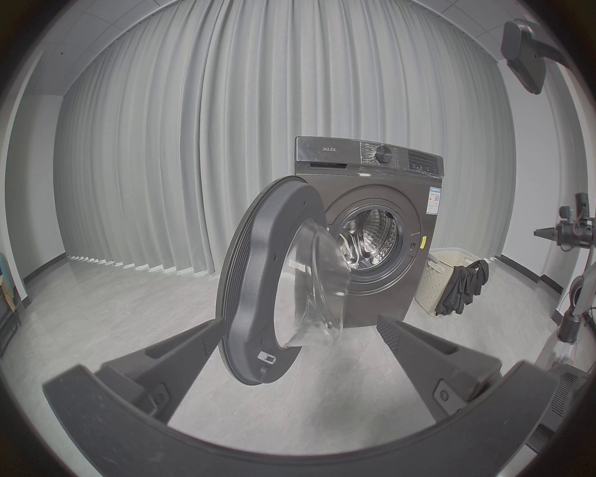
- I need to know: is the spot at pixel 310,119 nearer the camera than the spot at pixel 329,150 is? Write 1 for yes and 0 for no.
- 0
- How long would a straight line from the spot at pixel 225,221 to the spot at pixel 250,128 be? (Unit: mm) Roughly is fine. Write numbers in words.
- Six hundred fifty-four millimetres.
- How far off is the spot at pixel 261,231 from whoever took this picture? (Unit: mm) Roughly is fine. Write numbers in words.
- One hundred ninety-six millimetres.
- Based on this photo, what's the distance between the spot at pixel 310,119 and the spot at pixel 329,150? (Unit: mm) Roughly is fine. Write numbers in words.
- Six hundred eighteen millimetres.
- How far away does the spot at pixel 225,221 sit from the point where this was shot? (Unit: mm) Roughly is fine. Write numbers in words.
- One thousand one hundred millimetres.
